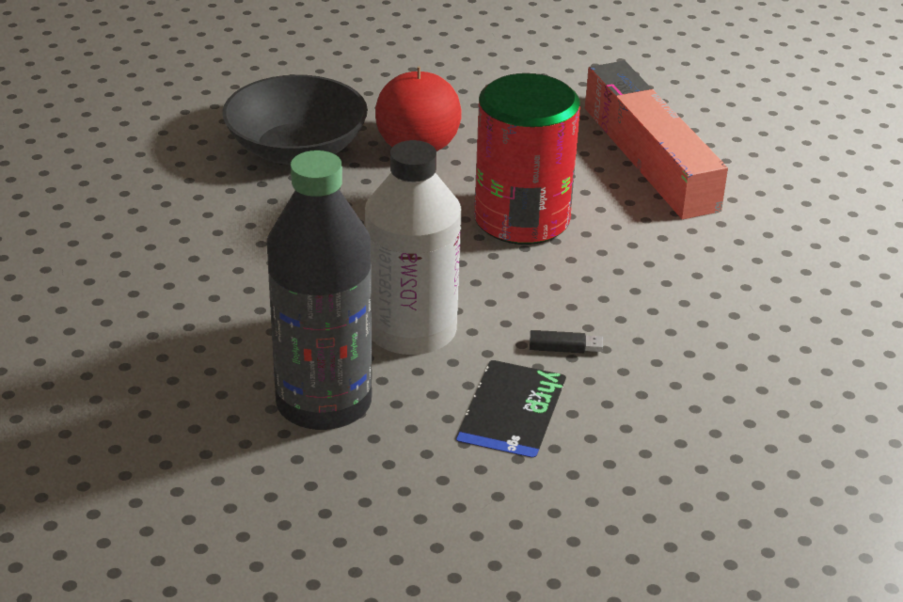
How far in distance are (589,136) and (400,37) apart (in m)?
0.234

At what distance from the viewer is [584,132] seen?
1.330 metres

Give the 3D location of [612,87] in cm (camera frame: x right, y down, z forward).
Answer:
(13.3, -17.5, 130.6)

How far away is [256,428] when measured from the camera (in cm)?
102.5

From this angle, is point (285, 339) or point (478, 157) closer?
point (285, 339)

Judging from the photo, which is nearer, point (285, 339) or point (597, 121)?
point (285, 339)

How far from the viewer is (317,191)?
3.066 feet

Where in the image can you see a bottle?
[413, 254]

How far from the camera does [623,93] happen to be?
1299mm

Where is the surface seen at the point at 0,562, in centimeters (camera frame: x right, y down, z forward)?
(-26.3, 15.3, 92.7)

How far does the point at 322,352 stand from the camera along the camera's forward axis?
98.7 centimetres

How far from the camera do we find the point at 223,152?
4.233ft

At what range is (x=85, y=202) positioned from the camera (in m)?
1.228

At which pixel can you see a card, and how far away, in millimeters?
(512, 408), 1045 millimeters

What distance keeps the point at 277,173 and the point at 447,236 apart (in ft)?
0.888

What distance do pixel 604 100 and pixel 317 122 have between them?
0.239 metres

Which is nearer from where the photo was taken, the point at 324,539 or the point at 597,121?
the point at 324,539

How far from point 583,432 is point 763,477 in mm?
118

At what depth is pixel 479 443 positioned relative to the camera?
101.8 cm
